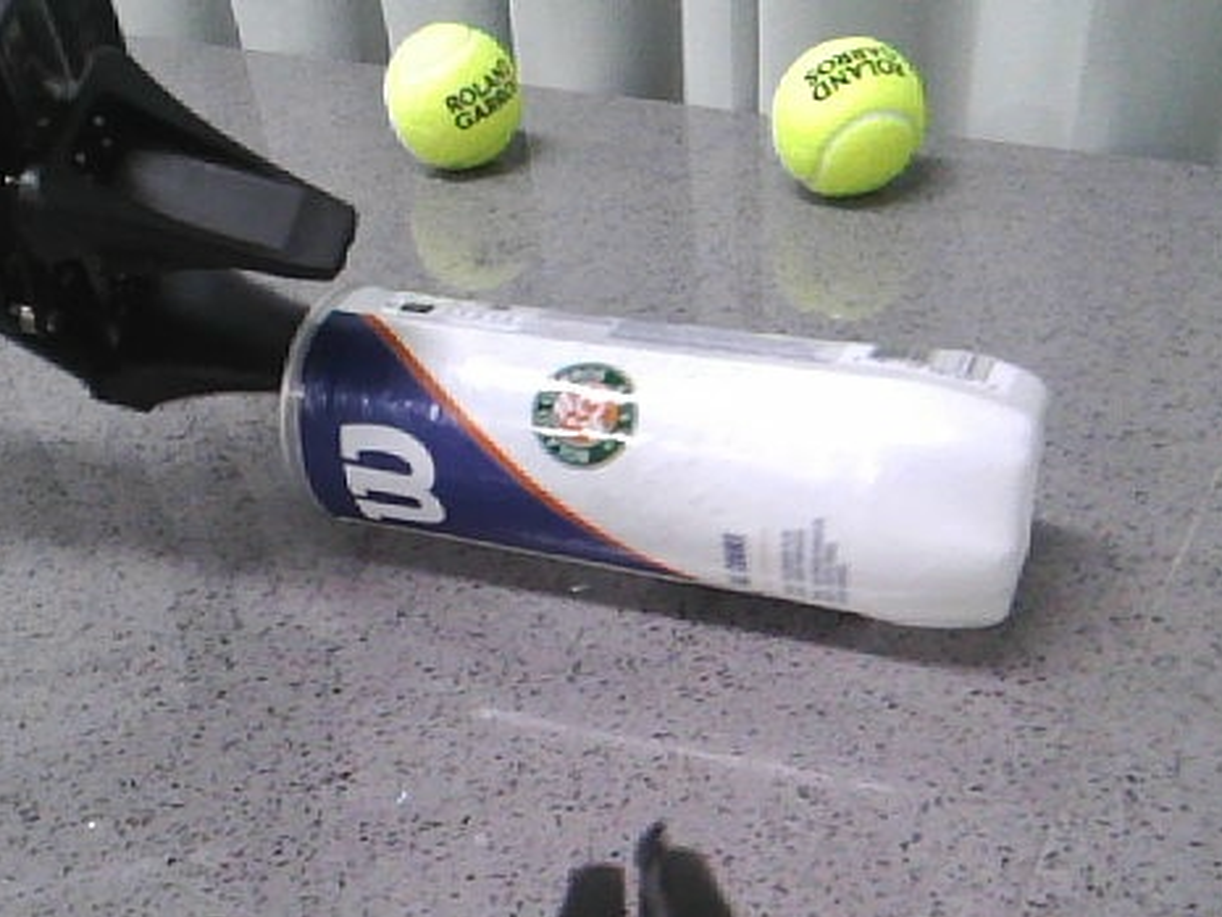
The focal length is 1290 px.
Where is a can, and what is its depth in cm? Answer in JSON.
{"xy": [831, 474], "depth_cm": 32.5}
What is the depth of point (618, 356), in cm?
35.6
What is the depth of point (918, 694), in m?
0.343
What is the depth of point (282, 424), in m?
0.383
